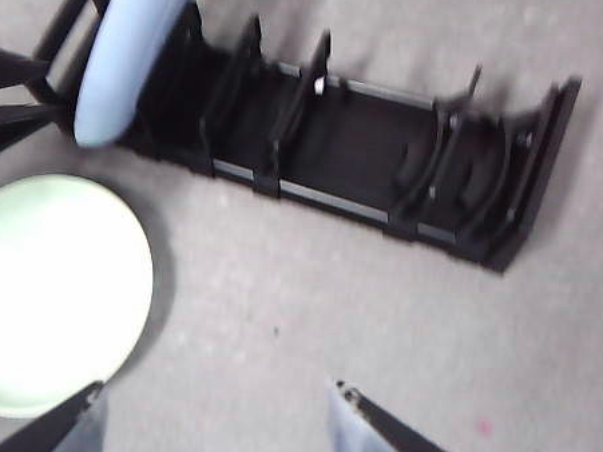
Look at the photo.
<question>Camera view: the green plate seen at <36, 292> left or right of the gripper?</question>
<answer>left</answer>
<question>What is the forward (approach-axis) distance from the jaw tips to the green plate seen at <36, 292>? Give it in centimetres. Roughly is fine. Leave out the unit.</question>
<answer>38</answer>
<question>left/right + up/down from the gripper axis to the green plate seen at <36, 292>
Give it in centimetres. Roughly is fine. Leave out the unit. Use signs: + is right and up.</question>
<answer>-16, -13</answer>
